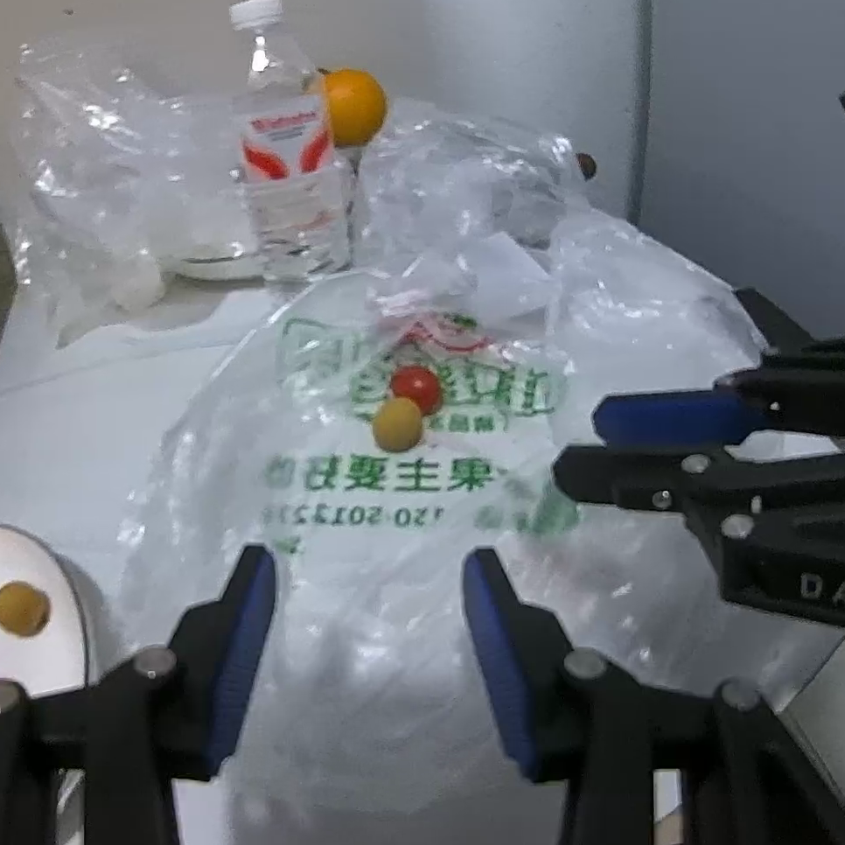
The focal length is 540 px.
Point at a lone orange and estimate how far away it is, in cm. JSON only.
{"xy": [356, 103], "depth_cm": 48.8}
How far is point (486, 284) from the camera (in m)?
0.279
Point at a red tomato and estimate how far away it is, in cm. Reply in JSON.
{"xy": [415, 386], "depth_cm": 28.2}
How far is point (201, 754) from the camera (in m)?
0.063
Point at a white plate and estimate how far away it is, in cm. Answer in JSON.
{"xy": [22, 554], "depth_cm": 21.3}
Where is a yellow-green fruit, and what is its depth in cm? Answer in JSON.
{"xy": [396, 423], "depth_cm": 26.5}
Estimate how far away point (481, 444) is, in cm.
27.2
